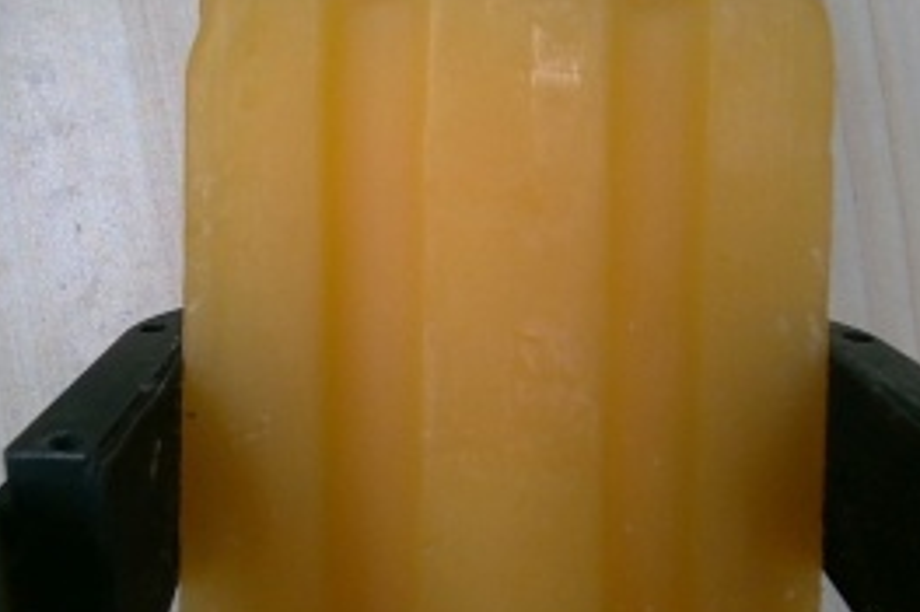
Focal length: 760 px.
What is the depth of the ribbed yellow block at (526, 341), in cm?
7.8
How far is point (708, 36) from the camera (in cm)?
7.6
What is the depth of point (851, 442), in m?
0.078
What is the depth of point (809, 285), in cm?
7.7
